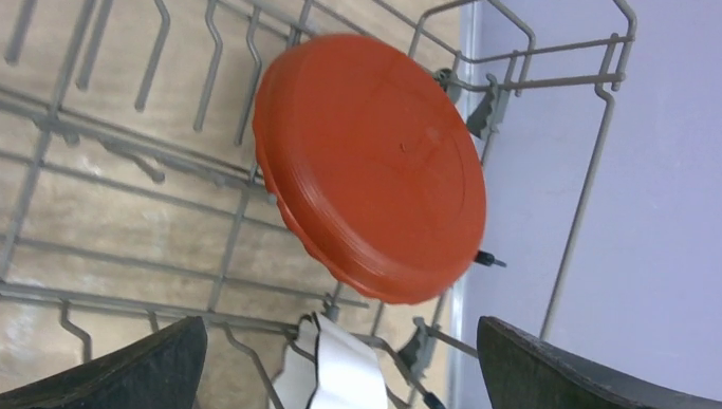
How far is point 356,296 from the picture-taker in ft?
1.17

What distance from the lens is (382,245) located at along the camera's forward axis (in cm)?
23.2

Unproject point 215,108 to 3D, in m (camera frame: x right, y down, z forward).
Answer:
(-0.096, -0.063, 0.298)

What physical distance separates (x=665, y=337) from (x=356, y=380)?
26.8 cm

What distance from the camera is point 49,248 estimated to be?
0.24m

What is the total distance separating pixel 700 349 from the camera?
0.34 metres

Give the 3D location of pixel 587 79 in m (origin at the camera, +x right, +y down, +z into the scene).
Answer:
(0.139, -0.076, 0.285)

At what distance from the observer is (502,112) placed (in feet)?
1.11

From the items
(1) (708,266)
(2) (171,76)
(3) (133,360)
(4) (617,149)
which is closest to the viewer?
(3) (133,360)

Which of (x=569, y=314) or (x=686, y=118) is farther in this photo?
(x=569, y=314)

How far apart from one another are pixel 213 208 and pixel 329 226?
111 mm

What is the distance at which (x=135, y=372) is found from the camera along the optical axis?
0.304 feet

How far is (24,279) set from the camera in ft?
0.77

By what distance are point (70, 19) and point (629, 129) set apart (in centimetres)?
39.8

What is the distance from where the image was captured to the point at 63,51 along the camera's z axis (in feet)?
0.81

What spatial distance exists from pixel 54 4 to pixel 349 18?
193 millimetres

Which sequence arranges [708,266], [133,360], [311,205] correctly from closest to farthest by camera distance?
[133,360]
[311,205]
[708,266]

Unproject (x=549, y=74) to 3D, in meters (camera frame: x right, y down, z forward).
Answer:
(0.172, -0.119, 0.425)

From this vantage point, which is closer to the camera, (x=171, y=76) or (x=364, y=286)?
(x=364, y=286)

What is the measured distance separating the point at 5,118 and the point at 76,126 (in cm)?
3.4

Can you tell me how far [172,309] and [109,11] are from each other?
179mm

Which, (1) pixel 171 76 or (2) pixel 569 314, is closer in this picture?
(1) pixel 171 76

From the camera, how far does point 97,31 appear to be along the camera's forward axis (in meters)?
0.25
